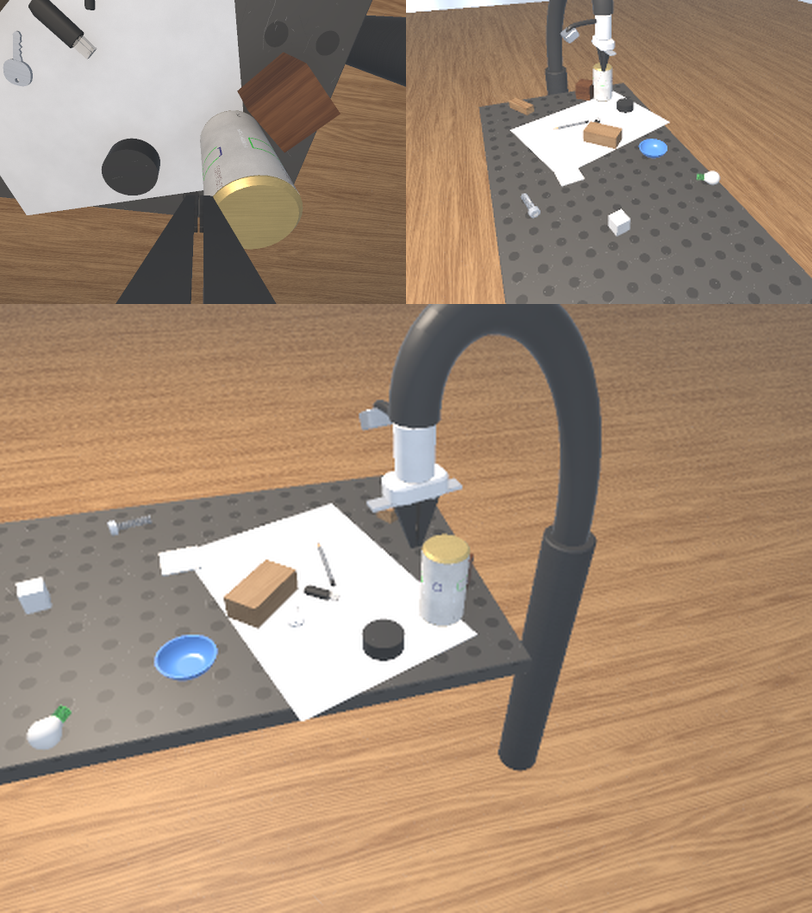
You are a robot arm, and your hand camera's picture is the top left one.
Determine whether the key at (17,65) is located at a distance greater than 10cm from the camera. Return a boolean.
true
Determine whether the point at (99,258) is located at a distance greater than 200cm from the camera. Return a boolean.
false
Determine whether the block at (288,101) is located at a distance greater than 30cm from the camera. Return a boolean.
false
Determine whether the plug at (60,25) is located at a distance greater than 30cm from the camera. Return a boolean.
false
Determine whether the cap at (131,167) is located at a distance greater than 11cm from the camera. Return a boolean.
true
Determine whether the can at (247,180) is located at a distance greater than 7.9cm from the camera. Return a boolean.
true
